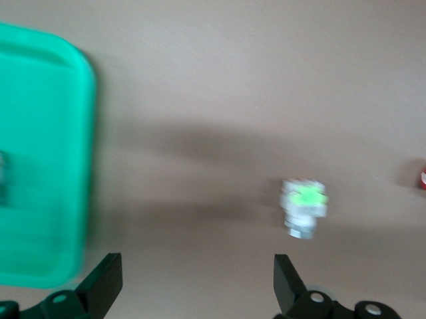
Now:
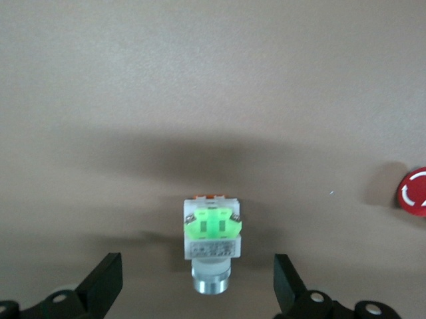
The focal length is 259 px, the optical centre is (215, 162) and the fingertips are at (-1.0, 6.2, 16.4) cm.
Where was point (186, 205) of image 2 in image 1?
[289, 185]
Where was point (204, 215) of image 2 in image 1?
[305, 191]
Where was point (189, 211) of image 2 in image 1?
[292, 188]
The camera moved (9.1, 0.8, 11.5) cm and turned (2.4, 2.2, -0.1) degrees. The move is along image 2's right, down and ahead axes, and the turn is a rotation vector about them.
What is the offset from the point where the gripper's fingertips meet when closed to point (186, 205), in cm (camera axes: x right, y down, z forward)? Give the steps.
Same point in image 1: (289, 185)
Lens distortion: small
Corrected for the turn = (289, 185) rotated by (-2.4, -2.2, 0.1) degrees = (279, 196)
Disparity in x = 279 − 186 = 93 px
Pixels from centre = 279 − 215 = 64 px
Depth = (focal length × move right − pixels from centre × move ahead) ÷ disparity = (259 × 9.1 − 64 × 11.5) ÷ 93 = (2356.9 − 736) ÷ 93 = 1620.9 ÷ 93 = 17.4 cm
Right of the camera = (x − centre x) × depth ÷ focal length = (186 − 215) × 17.4 ÷ 259 = -1.9 cm
Down from the camera = (y − centre y) × depth ÷ focal length = (205 − 162) × 17.4 ÷ 259 = 2.9 cm
Offset = (right, down, depth) − fingertips = (-1.9, 2.9, 17.4) − (-1.0, 6.2, 16.4) = (-0.9, -3.3, 1.0) cm
If I closed now, would that point be between the fingertips? no
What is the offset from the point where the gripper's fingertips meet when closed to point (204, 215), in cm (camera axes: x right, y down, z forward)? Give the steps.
Same point in image 1: (305, 191)
Lens distortion: small
Corrected for the turn = (305, 191) rotated by (-2.4, -2.2, 0.1) degrees = (294, 202)
Disparity in x = 294 − 204 = 90 px
Pixels from centre = 294 − 215 = 79 px
Depth = (focal length × move right − pixels from centre × move ahead) ÷ disparity = (259 × 9.1 − 79 × 11.5) ÷ 90 = (2356.9 − 908.5) ÷ 90 = 1448.4 ÷ 90 = 16.1 cm
Right of the camera = (x − centre x) × depth ÷ focal length = (204 − 215) × 16.1 ÷ 259 = -0.7 cm
Down from the camera = (y − centre y) × depth ÷ focal length = (215 − 162) × 16.1 ÷ 259 = 3.3 cm
Offset = (right, down, depth) − fingertips = (-0.7, 3.3, 16.1) − (-1.0, 6.2, 16.4) = (0.3, -2.9, -0.3) cm
If I closed now, would that point be between the fingertips? no
